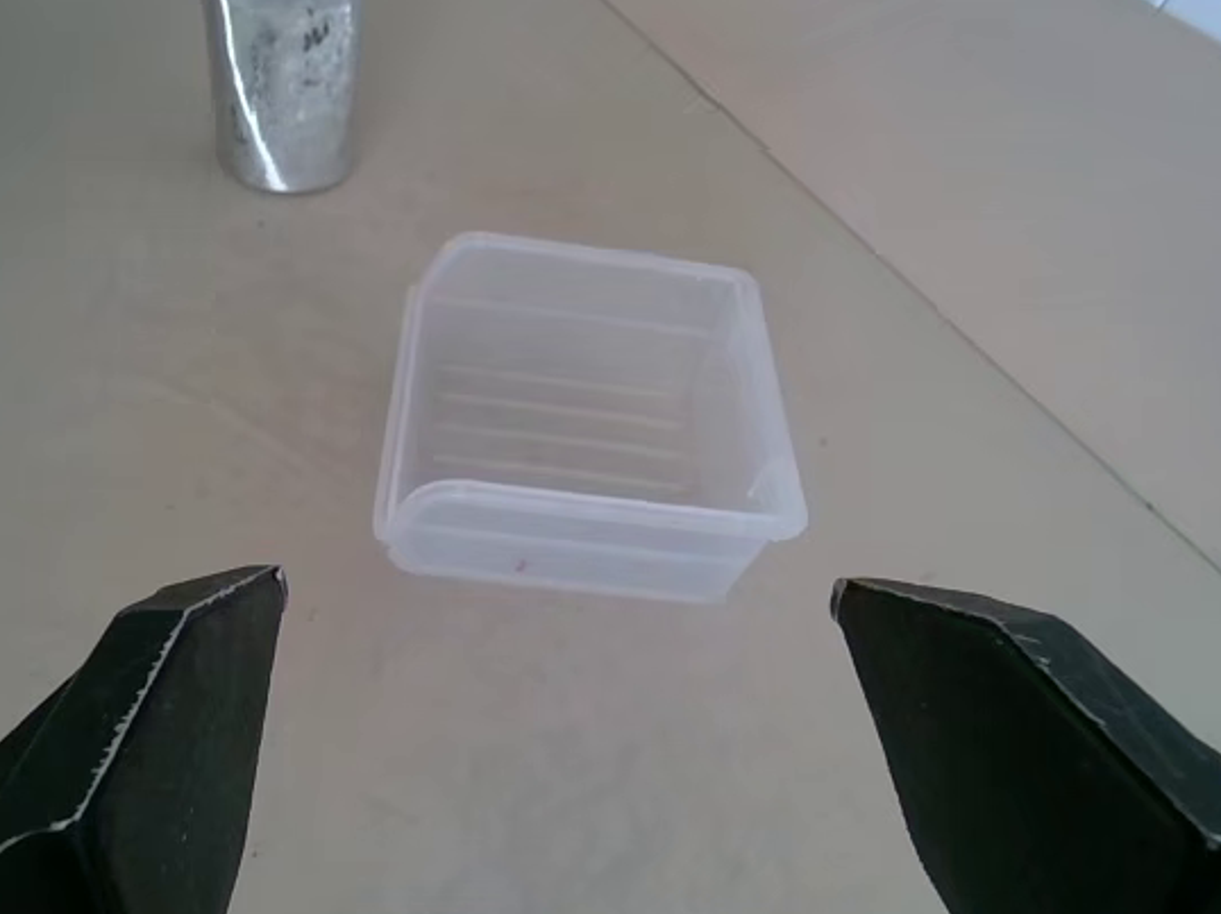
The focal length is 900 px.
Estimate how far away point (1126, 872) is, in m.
0.062
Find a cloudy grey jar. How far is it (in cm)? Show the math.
Location: (282, 26)
Edges: (212, 80), (355, 80)
Apparent size = 355 − 212 = 143 px
Real size ≈ 5.1 cm
Depth = focal length × real size ÷ apparent size = 900 × 5.1 ÷ 143 = 32.1 cm
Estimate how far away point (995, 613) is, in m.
0.079
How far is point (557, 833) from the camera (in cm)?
21.6
